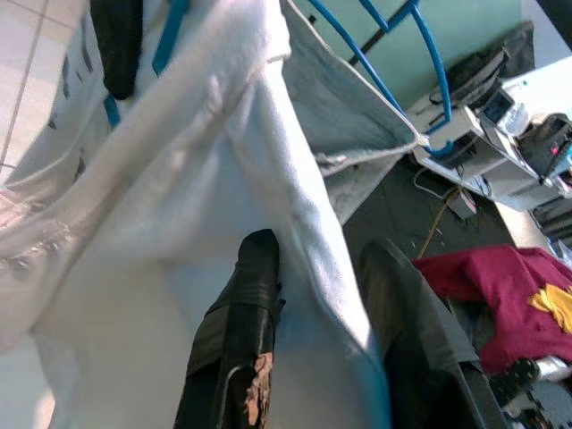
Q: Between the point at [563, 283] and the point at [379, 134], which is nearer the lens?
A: The point at [379, 134], by the look of it.
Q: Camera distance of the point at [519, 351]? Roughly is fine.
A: 935 millimetres, roughly.
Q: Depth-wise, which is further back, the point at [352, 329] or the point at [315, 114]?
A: It would be the point at [315, 114].
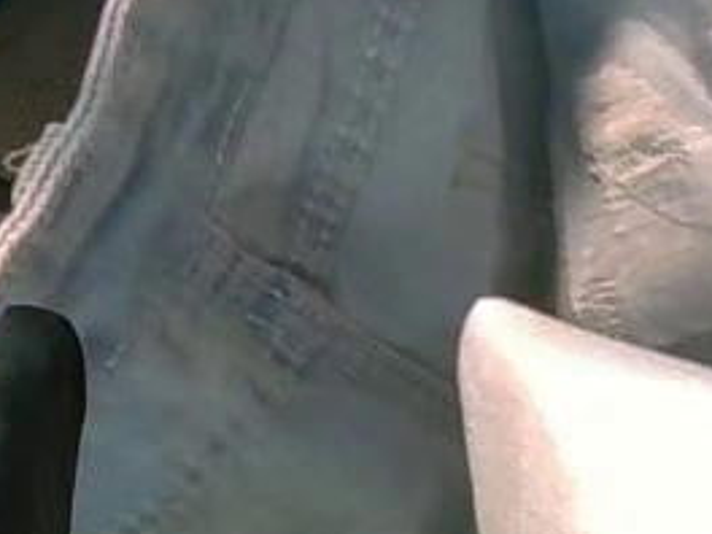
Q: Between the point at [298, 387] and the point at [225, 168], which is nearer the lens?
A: The point at [225, 168], by the look of it.
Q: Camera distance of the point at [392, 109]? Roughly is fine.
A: 159 millimetres, roughly.
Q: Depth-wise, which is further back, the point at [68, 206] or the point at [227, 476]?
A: It would be the point at [227, 476].
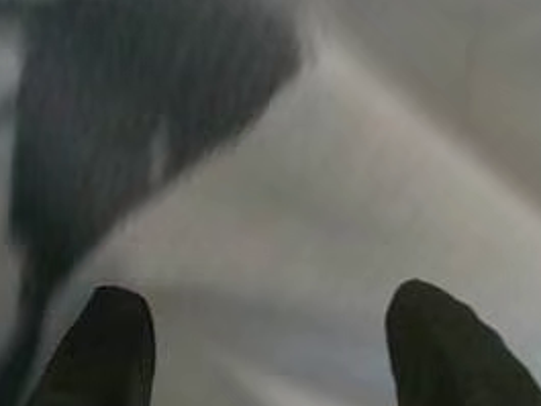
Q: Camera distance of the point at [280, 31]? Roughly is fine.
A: 96 millimetres, roughly.
